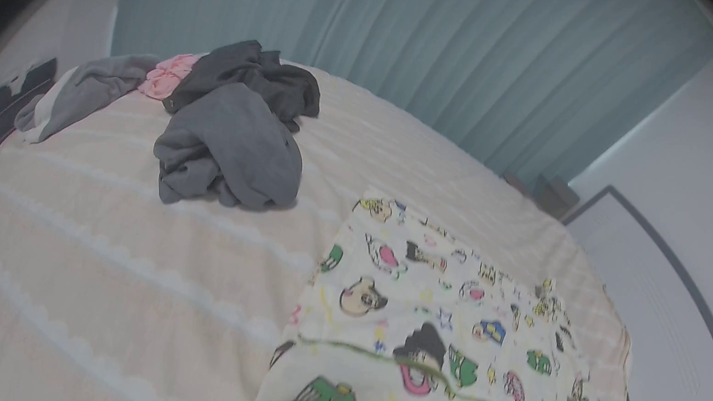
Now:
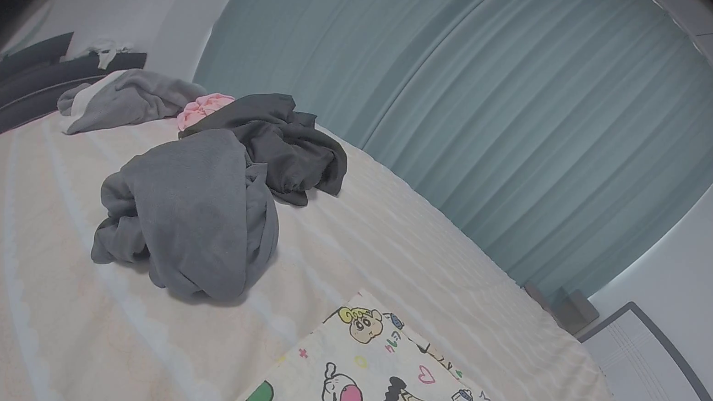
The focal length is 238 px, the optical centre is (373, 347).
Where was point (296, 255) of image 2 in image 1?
[314, 169]
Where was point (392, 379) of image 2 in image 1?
[408, 242]
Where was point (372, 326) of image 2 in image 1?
[384, 211]
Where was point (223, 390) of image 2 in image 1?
[311, 254]
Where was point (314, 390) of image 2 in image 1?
[363, 249]
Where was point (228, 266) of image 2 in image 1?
[286, 179]
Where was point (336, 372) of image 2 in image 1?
[372, 239]
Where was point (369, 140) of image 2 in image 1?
[319, 55]
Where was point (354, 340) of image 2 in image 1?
[375, 220]
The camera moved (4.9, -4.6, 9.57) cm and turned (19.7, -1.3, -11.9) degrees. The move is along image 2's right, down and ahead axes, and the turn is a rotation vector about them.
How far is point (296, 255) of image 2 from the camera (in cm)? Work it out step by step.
Same point in image 1: (314, 169)
Lens distortion: too large to triangulate
Estimated depth ≈ 23.4 cm
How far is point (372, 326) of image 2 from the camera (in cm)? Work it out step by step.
Same point in image 1: (384, 211)
Lens distortion: too large to triangulate
Estimated depth ≈ 23.2 cm
